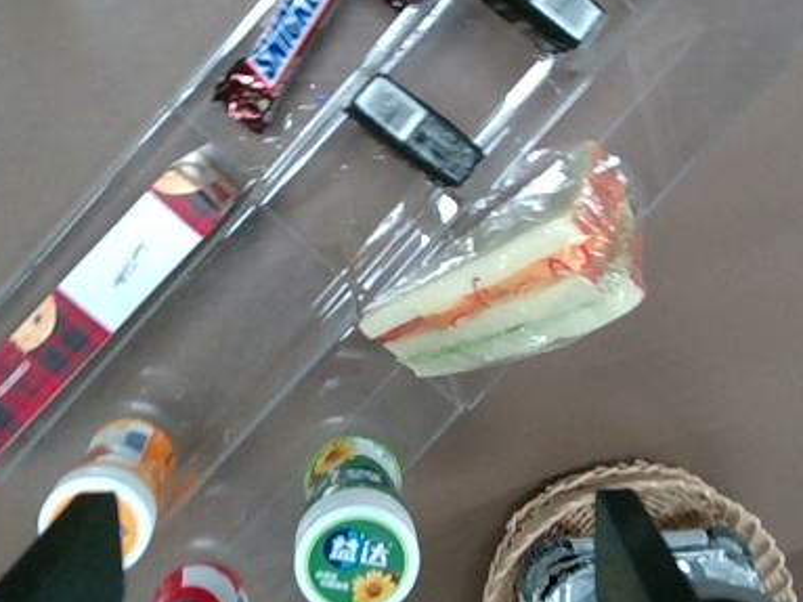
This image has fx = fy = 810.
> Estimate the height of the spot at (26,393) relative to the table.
It's 0.108 m up.
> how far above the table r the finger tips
I'd estimate 0.407 m.
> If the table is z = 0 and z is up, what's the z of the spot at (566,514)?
Its height is 0.050 m.
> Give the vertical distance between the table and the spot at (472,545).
Its height is 0.000 m.
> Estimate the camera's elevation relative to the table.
It's 0.554 m up.
